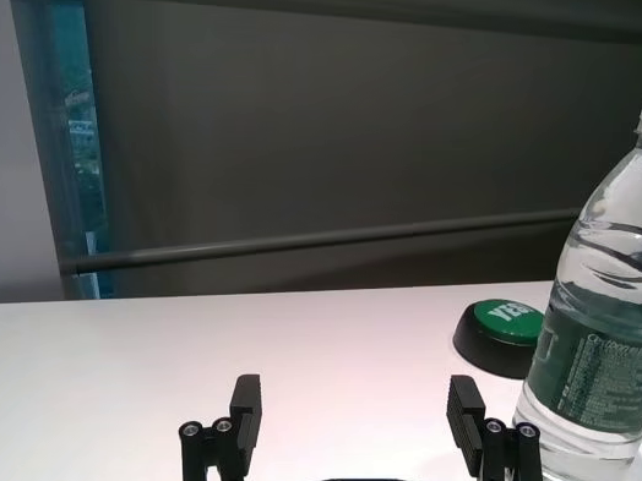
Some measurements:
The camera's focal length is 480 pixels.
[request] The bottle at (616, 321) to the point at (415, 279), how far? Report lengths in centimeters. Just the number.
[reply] 89.2
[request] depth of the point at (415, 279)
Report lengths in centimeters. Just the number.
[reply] 109.8
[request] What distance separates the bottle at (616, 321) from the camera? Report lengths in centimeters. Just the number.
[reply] 21.2
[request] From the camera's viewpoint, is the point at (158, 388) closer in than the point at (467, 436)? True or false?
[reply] false
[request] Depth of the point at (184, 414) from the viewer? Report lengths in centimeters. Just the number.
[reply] 33.6
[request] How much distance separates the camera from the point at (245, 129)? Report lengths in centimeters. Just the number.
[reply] 85.8
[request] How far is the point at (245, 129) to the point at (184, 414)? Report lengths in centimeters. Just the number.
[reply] 61.2
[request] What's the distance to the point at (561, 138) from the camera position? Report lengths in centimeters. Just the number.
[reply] 111.3
